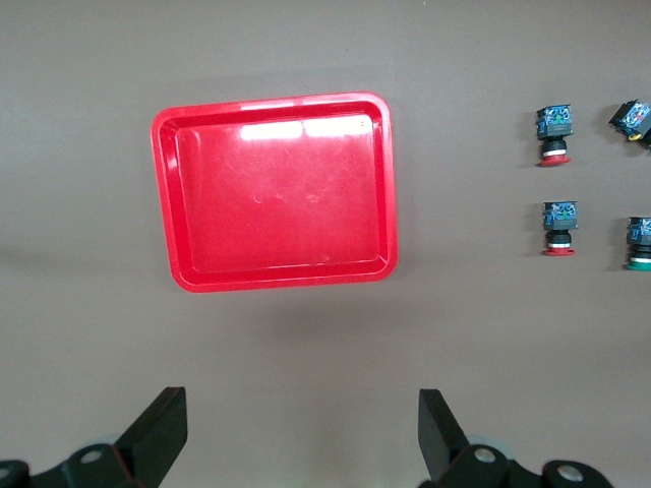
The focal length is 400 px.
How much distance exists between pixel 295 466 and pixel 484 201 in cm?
52.8

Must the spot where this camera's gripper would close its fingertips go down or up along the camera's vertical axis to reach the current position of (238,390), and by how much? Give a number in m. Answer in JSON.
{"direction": "down", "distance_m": 0.169}

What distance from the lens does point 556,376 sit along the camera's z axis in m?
0.623

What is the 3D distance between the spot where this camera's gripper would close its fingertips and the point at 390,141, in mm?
438

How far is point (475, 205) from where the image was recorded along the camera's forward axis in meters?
0.577

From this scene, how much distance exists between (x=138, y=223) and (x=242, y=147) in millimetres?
195

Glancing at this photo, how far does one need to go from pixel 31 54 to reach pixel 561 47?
737 millimetres

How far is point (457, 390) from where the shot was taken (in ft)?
2.068

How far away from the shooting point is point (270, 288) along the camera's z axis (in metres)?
0.574

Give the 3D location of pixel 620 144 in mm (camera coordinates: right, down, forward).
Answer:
(419, -148, 560)

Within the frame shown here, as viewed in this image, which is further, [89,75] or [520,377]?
[520,377]

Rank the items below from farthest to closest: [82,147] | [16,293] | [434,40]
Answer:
1. [16,293]
2. [82,147]
3. [434,40]

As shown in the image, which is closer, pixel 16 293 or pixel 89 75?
pixel 89 75

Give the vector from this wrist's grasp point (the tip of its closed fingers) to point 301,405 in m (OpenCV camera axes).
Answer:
(-0.034, 0.193, 0.476)

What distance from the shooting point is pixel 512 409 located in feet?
2.082

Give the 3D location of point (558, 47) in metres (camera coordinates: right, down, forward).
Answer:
(0.316, -0.276, 0.536)

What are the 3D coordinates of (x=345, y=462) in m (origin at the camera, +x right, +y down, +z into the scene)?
(0.028, 0.359, 0.658)

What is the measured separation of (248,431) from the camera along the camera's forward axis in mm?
651

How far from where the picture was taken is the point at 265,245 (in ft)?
1.940

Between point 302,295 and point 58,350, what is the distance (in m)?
0.408

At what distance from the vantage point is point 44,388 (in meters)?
0.643

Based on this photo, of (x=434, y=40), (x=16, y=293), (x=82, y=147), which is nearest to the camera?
(x=434, y=40)

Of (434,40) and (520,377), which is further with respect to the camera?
(520,377)

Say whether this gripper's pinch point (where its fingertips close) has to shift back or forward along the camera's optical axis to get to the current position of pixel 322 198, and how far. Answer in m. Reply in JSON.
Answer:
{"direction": "forward", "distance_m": 0.413}

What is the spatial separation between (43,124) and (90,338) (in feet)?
1.083

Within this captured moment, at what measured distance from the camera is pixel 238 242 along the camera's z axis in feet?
1.939

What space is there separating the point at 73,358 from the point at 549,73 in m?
0.839
